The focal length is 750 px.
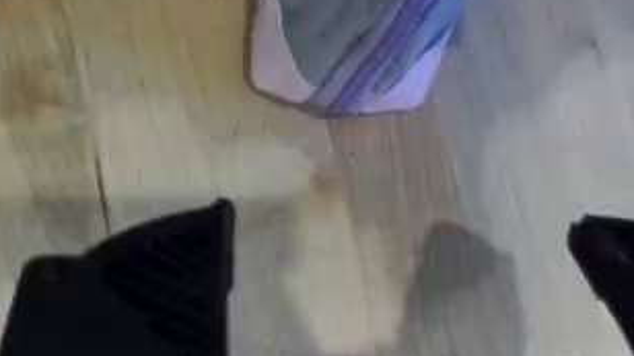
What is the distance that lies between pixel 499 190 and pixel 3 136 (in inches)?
7.61

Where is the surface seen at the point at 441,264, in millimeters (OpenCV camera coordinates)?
(48, 34, 297)

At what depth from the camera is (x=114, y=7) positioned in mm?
285

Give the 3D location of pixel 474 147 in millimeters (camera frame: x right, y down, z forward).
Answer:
(62, -12, 309)

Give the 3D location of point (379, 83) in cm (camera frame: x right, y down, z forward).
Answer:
(2.1, -3.2, 26.0)

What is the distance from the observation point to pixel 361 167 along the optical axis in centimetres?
29.7

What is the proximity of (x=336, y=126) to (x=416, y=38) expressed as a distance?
0.064m

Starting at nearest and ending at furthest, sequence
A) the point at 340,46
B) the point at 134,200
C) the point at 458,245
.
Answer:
the point at 340,46 < the point at 134,200 < the point at 458,245

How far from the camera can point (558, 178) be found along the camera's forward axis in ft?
1.032

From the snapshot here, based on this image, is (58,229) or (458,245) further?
(458,245)

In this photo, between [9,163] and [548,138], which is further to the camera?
[548,138]

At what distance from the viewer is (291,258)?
0.284m

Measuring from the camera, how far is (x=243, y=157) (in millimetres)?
286

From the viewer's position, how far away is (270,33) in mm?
267

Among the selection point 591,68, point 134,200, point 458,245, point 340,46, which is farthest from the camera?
point 591,68

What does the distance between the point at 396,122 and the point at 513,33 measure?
0.065 metres

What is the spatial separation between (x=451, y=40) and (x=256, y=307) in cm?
13.5

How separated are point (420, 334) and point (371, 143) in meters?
0.076

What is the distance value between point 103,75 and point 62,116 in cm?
2.2

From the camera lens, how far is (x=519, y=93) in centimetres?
31.7

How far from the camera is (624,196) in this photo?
1.049 feet

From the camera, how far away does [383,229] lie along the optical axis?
29.4cm

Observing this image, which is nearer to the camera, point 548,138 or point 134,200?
point 134,200
